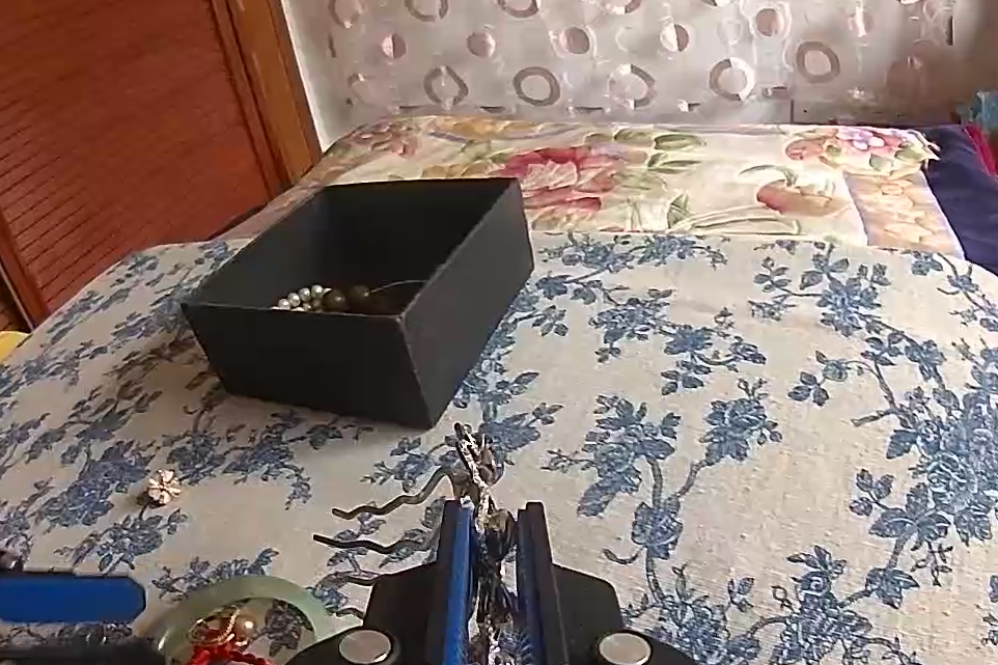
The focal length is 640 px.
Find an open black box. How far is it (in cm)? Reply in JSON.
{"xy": [371, 331], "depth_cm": 23.6}
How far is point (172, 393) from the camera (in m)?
0.32
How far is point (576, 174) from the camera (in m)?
1.18
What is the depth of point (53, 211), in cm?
87.1
